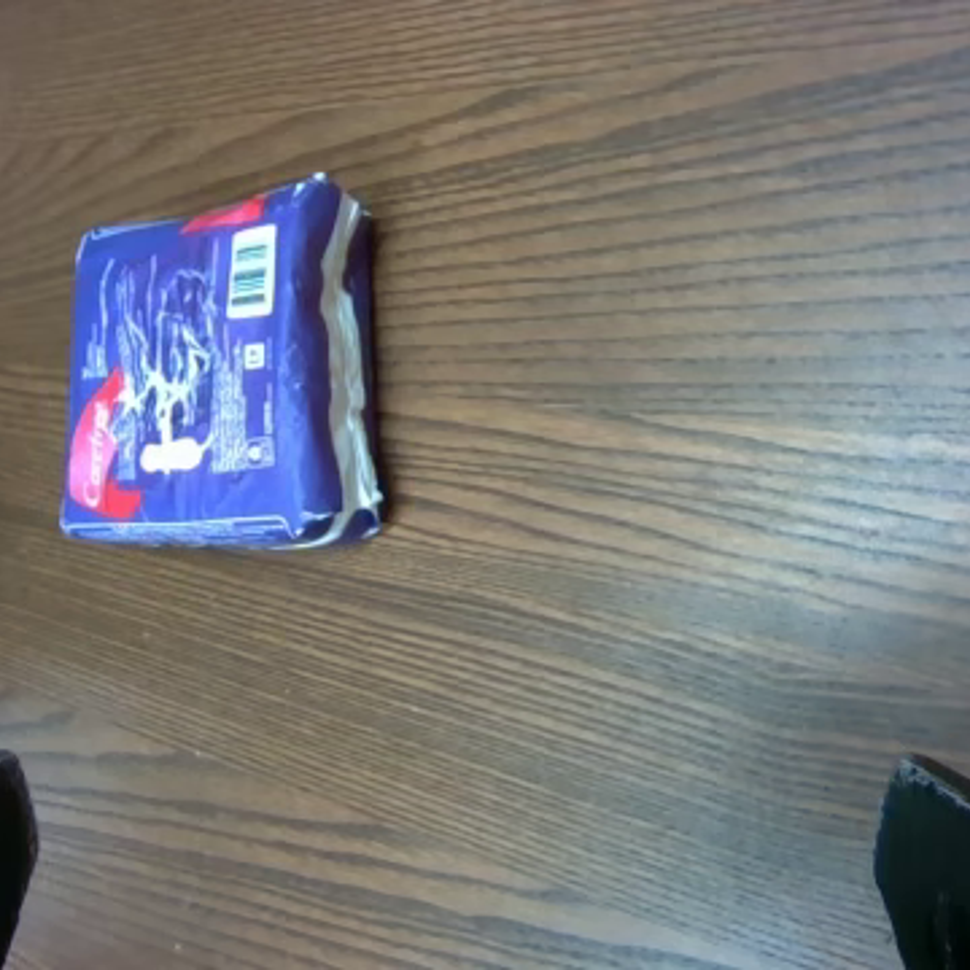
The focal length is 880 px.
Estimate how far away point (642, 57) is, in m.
0.308
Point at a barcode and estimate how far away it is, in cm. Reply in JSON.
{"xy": [257, 241], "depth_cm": 30.9}
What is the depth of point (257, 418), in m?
0.302
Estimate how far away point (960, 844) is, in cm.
8.0
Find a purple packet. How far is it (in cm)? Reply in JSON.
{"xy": [222, 389], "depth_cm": 30.9}
